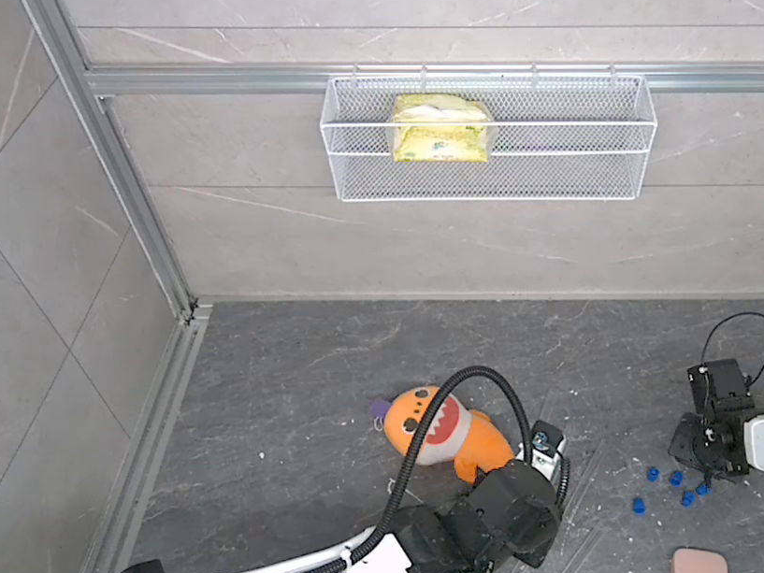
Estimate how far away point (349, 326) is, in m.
1.199
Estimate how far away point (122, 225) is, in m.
1.087
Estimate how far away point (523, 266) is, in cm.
121.8
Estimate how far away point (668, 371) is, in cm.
113.3
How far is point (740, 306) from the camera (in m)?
1.237
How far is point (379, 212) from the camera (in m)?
1.128
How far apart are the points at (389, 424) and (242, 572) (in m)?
0.497
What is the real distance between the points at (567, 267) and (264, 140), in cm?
54.9
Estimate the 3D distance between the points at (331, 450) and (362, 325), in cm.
25.4
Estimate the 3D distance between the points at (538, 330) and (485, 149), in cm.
38.9
